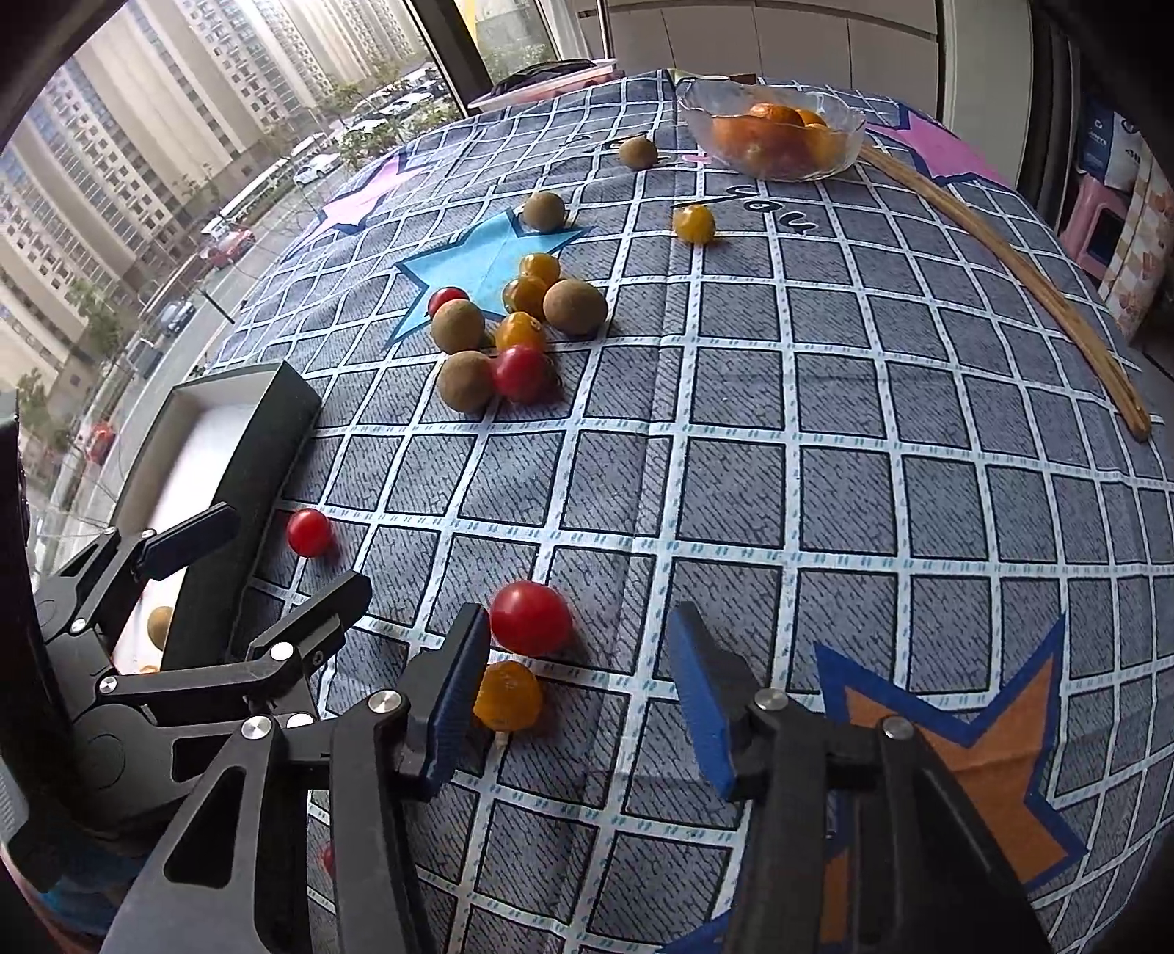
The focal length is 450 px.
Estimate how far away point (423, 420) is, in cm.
19.4
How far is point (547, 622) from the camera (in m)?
0.124
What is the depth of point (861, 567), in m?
0.118
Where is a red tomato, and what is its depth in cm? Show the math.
Location: (527, 614)
Edge pixels: (519, 581), (539, 654)
Apparent size = sqrt((539 - 519)^2 + (654 - 581)^2) = 76 px
True size ≈ 2.2 cm
Distance = focal length * true size / apparent size = 450 * 2.2 / 76 = 13.0 cm
